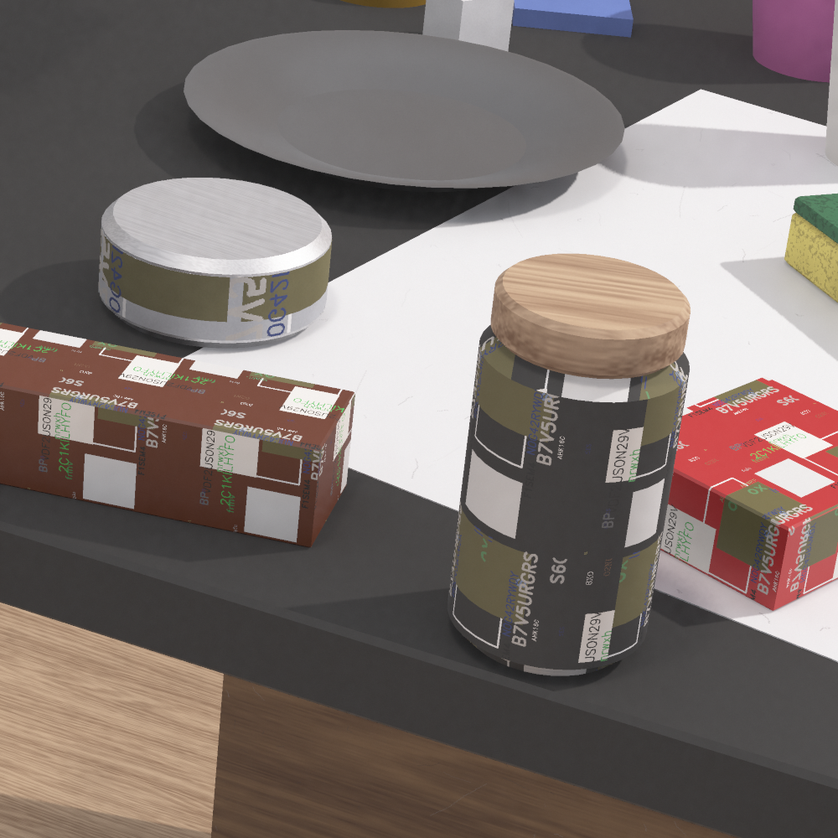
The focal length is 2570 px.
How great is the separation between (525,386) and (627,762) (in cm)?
11.8

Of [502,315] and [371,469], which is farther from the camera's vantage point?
[371,469]

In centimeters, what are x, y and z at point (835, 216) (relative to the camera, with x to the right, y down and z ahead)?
(16.6, -8.1, 102.4)

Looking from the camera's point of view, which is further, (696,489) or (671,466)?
(696,489)

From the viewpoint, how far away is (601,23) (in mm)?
1294

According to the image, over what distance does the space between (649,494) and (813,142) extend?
49.1 centimetres

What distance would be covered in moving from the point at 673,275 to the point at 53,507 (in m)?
0.318

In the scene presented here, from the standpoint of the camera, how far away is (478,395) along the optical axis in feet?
2.398

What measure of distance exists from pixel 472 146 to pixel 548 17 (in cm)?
19.2

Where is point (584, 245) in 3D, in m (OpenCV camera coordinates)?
(0.068, -0.071, 1.047)

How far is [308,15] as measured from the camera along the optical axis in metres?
1.277

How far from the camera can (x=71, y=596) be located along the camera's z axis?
80.0cm

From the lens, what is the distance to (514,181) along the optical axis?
1.056 meters

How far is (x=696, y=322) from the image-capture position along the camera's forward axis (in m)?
0.990

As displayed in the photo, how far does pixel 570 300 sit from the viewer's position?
71.6 cm

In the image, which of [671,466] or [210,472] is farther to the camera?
[210,472]

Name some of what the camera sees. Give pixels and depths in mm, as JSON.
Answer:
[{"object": "plate", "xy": [404, 110], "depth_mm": 1156}, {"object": "box", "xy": [757, 492], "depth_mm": 804}]

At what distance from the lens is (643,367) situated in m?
0.708
